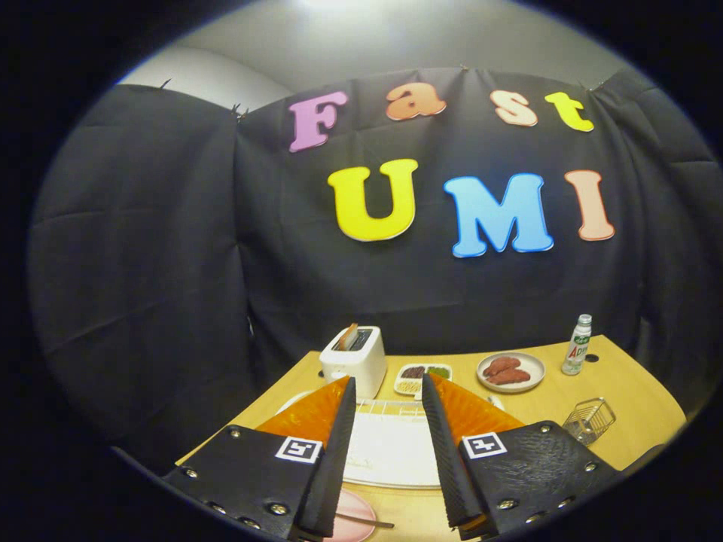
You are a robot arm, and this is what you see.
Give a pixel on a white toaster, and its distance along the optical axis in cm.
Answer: column 354, row 359, 52.6 cm
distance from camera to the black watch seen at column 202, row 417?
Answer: I can't tell, because I don't see any black watch.
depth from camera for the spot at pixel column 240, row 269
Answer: 99.5 cm or so.
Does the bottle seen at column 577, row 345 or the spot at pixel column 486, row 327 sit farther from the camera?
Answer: The farther one is the spot at pixel column 486, row 327.
